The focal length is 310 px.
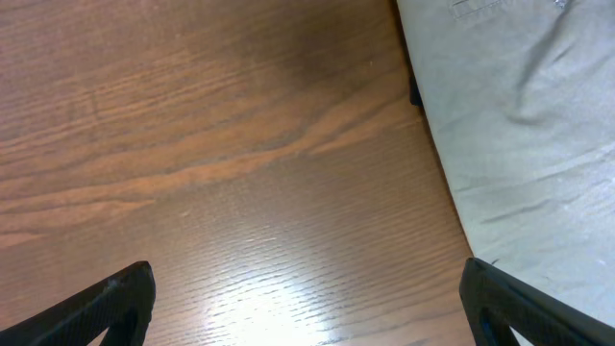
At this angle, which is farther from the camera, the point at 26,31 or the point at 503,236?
the point at 26,31

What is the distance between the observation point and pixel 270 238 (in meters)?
0.269

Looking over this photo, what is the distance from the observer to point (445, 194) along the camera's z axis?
0.267 m

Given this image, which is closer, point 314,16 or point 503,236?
point 503,236

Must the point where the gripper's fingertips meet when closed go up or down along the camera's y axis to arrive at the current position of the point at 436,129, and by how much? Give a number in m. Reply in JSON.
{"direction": "up", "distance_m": 0.068}

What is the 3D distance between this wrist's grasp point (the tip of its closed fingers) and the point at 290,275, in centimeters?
18.3

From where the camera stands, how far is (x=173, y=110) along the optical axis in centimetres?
27.0

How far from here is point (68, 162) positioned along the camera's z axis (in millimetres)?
271

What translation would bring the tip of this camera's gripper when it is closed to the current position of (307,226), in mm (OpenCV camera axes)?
(2, 12, 174)

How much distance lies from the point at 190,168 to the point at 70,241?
12.4cm

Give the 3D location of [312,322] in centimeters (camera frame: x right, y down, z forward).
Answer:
(0.7, 13.0, 26.9)

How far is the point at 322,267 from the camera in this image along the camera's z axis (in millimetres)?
269

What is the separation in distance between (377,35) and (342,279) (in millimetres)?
213

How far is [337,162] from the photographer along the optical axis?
268mm

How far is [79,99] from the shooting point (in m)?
0.270

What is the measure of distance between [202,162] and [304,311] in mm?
156

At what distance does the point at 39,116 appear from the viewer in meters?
0.270

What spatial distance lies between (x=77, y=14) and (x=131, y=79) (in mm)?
74

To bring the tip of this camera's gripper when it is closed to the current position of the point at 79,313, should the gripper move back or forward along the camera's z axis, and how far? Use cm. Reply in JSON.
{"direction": "back", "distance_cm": 2.5}

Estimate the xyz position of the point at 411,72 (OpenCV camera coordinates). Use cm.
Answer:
(9.2, -8.5, 26.7)

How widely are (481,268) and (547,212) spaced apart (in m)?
0.202

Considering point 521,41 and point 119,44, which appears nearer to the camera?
point 521,41

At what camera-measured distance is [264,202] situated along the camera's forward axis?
0.884 feet

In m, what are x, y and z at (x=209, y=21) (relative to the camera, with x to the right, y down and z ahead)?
(-0.083, -0.130, 0.269)
